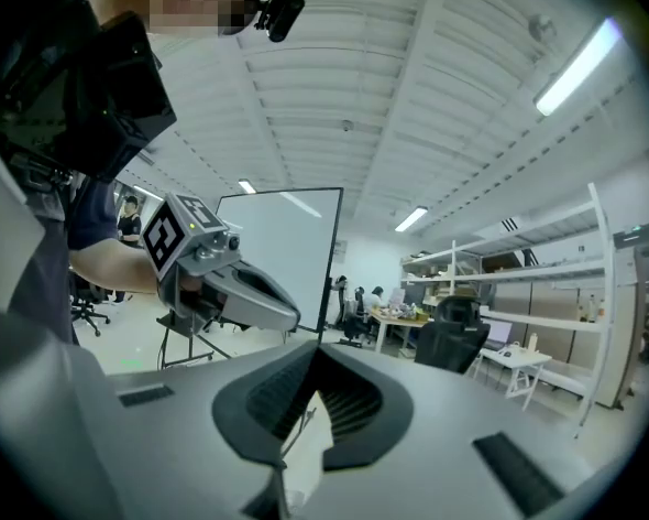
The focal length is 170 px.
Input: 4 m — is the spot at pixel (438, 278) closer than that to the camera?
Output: yes
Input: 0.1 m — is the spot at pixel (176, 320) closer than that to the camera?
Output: no
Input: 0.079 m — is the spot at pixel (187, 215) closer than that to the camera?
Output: no
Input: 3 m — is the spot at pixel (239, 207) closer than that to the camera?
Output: yes
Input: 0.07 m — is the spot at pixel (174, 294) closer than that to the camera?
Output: no
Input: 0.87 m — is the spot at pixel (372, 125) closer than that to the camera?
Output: no
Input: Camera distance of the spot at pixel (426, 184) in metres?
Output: about 2.39 m
